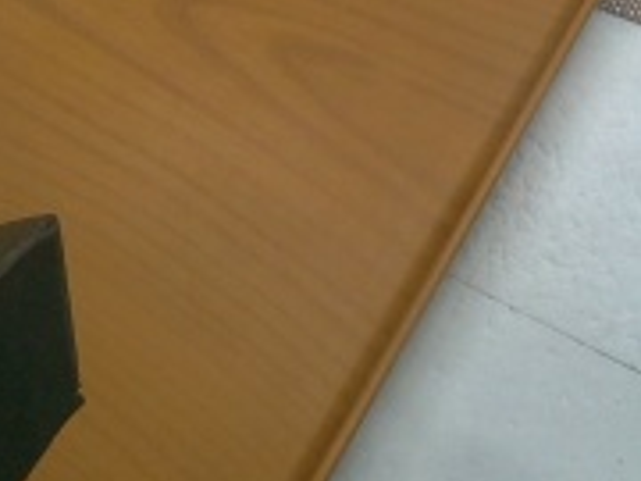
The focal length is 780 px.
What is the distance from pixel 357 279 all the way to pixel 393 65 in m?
0.061

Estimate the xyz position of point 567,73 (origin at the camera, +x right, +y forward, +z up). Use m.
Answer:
(0.066, 0.200, 0.045)

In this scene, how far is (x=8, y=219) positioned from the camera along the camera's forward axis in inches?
8.06

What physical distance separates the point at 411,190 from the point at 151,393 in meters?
0.077

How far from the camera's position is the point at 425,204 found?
18.8cm

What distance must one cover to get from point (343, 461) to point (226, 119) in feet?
0.303

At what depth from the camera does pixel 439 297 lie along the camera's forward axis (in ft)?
0.598

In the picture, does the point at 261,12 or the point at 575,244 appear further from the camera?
the point at 261,12

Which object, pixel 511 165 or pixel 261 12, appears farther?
pixel 261 12

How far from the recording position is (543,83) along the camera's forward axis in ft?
0.609

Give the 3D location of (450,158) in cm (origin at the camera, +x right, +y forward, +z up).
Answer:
(3.3, 19.2, 2.1)

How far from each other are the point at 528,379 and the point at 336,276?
5.0cm

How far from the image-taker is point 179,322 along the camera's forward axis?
0.186 metres

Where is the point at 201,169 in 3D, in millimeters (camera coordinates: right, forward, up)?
(-30, 202, 19)

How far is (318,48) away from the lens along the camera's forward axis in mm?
211

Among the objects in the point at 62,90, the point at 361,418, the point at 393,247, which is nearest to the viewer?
the point at 361,418

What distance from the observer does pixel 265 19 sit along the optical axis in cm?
21.8

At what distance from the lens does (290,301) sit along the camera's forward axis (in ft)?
0.602

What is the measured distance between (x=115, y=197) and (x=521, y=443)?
0.379 feet

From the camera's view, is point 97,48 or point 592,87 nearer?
point 592,87

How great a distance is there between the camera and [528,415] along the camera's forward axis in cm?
16.9

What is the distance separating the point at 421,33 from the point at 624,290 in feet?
0.285

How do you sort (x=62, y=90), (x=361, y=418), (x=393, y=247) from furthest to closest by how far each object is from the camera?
(x=62, y=90)
(x=393, y=247)
(x=361, y=418)
